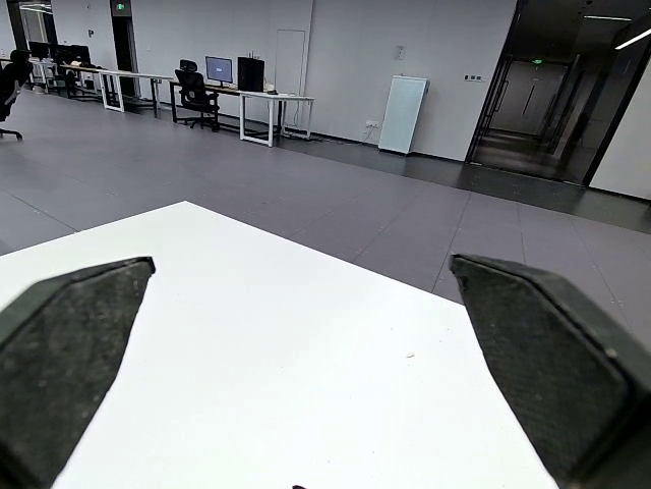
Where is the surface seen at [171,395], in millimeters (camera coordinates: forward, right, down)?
(257, -122, 119)

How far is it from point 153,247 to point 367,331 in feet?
1.11

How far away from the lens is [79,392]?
66 mm

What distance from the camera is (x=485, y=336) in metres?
0.08

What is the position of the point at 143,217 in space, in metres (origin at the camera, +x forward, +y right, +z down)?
(0.544, -0.306, -0.062)

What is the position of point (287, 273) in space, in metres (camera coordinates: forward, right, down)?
(0.438, -0.044, 0.029)

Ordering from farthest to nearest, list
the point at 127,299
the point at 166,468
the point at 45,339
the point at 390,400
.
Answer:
the point at 390,400, the point at 166,468, the point at 127,299, the point at 45,339

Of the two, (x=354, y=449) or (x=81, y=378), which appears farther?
(x=354, y=449)

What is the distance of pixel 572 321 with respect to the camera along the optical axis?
5.6cm

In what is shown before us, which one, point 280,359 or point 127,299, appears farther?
point 280,359

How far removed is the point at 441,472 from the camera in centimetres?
22.9

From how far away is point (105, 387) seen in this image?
0.244ft

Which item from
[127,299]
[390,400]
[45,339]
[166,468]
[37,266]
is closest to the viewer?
[45,339]

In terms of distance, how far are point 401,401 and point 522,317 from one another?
9.58 inches

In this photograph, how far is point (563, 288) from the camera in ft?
0.21

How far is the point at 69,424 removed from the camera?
0.06 m

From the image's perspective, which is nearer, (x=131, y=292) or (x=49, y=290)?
(x=49, y=290)

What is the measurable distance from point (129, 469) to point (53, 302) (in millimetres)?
213

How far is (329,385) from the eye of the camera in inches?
11.17

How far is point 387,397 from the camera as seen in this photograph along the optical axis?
0.916ft

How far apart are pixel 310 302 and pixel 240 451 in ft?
0.62

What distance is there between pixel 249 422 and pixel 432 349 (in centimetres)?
20.4
